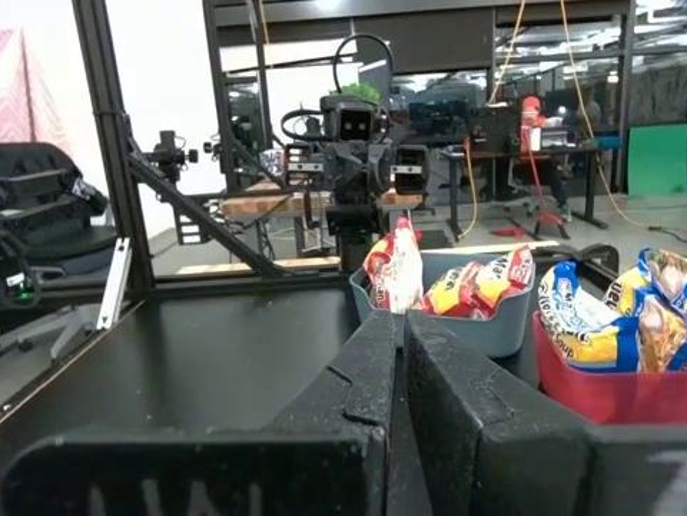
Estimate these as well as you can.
What's the distance from my viewpoint to point (33, 42)? Answer: 2.87 m from the camera.
What's the distance from my viewpoint to point (37, 40)? Answer: 2.90 m from the camera.
What's the distance from my viewpoint to point (415, 472)? Answer: 0.33 m from the camera.
What's the distance from my viewpoint to point (686, 91)? Answer: 4.03 m from the camera.
What's the distance from my viewpoint to point (159, 478)? Answer: 0.04 m from the camera.
What's the distance from my viewpoint to point (630, 178)? Answer: 4.33 m from the camera.
Checking: how far is point (155, 367) from my camera right now? Answer: Estimated at 0.52 m.
how far point (159, 478) from point (630, 178) Answer: approx 5.17 m
